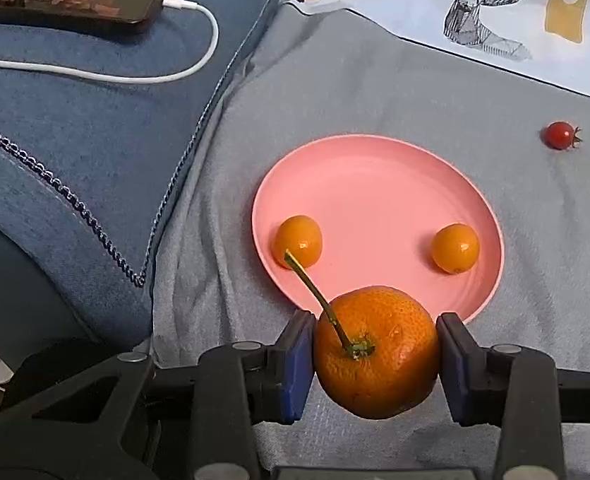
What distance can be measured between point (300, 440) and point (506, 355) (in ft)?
0.817

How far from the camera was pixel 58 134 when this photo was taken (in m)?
0.264

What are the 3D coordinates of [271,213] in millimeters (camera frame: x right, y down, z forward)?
(-18, -20, 405)

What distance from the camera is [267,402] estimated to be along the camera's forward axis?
0.102 metres

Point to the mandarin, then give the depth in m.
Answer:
(387, 361), 0.126 m

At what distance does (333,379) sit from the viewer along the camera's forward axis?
0.130 meters

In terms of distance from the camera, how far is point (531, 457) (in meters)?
0.063

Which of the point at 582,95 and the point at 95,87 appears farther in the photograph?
the point at 582,95

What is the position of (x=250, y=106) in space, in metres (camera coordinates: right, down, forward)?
(-0.042, -0.121, 0.470)

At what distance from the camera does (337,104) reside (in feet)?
1.676

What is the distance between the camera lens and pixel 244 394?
0.089 metres

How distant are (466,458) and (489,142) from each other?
330 mm

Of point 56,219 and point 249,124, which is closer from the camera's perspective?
point 56,219

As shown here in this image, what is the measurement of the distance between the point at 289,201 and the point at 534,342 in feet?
0.735

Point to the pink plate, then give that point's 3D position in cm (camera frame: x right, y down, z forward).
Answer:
(380, 184), at (7.3, -4.7, 44.8)

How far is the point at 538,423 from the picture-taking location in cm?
7.1

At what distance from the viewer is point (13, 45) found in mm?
276

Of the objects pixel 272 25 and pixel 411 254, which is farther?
pixel 272 25

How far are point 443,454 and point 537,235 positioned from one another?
8.97 inches
